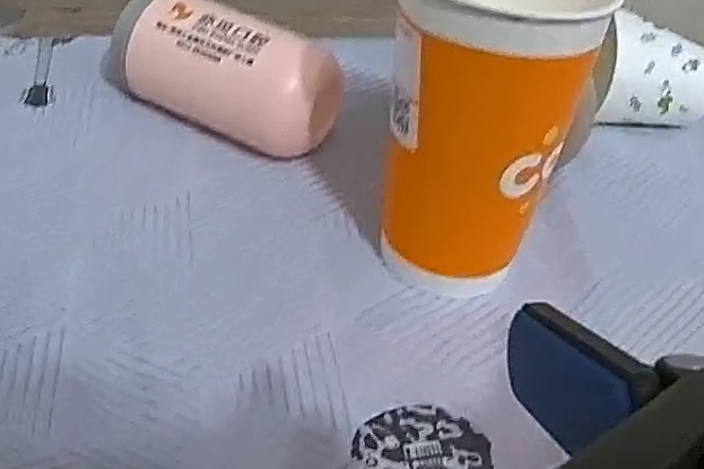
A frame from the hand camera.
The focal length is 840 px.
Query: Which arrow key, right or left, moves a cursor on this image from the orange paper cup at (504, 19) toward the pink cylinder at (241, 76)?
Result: left
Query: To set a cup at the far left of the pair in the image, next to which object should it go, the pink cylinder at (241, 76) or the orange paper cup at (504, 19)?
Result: the pink cylinder
